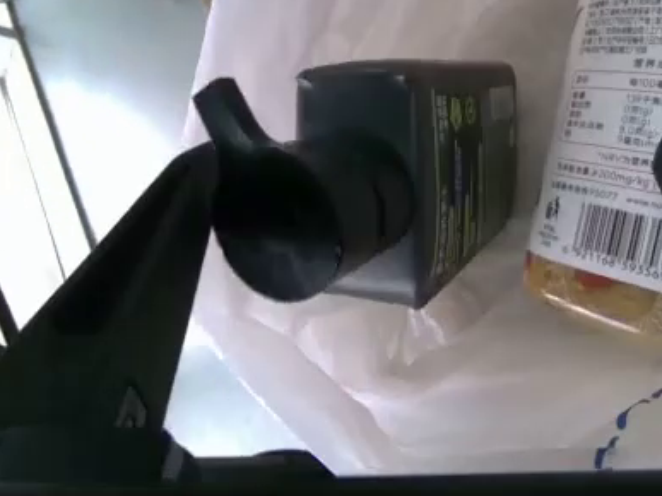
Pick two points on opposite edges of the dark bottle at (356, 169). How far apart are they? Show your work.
True size ≈ 5.7 cm
Edges: (354, 61), (360, 296)
Apparent size = √((360 - 354)² + (296 - 61)²) = 235 px
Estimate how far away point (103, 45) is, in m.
2.00
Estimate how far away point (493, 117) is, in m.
0.16
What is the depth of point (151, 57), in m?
1.80
